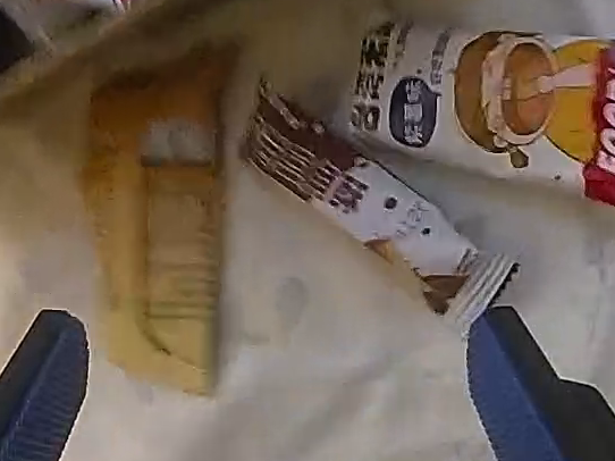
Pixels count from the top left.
**Question:** After trading the spots of the red-ended rice cake pack at (533, 112) and the tan packet at (165, 226), which way would the tan packet at (165, 226) have moved in the picture, left or right?
**Answer:** right

**Question:** If the image were flipped top to bottom before planning, on which side, right or left, would the red-ended rice cake pack at (533, 112) appear?
**Answer:** right

**Question:** Which side of the tan packet at (165, 226) would you tap to send it away from the middle of the picture, right or left?
**Answer:** right

